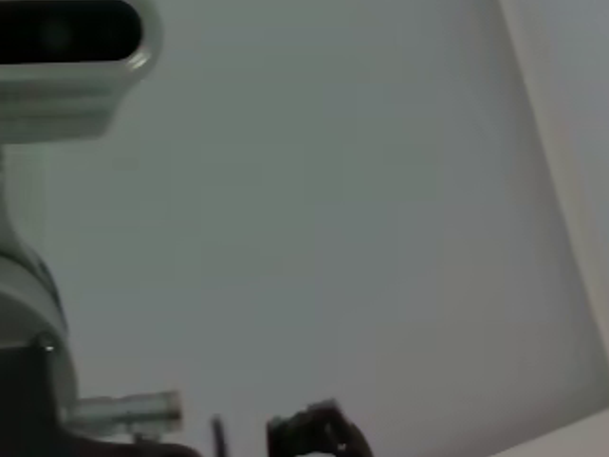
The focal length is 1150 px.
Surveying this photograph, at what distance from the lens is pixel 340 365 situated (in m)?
0.79

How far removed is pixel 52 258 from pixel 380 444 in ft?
0.85

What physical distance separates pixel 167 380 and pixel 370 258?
0.16 m

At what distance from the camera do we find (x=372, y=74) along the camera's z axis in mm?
766

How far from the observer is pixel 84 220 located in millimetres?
728

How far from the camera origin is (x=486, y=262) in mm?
802

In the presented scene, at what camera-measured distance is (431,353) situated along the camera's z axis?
0.80m

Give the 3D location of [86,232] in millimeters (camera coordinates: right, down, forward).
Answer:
(-140, 3, 729)

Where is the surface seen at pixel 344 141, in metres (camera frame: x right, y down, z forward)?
(0.027, -0.058, 0.767)

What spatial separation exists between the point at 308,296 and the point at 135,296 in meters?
0.12

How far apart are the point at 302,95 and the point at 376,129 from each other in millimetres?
56

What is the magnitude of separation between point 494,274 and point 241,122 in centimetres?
20.5

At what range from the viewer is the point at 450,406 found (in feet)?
2.65

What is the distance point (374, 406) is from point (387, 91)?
214 millimetres

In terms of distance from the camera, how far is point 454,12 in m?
0.78

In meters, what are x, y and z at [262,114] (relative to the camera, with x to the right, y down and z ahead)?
(-0.027, -0.075, 0.750)

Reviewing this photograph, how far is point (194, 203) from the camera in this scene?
74.6cm

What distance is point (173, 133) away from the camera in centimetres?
73.6
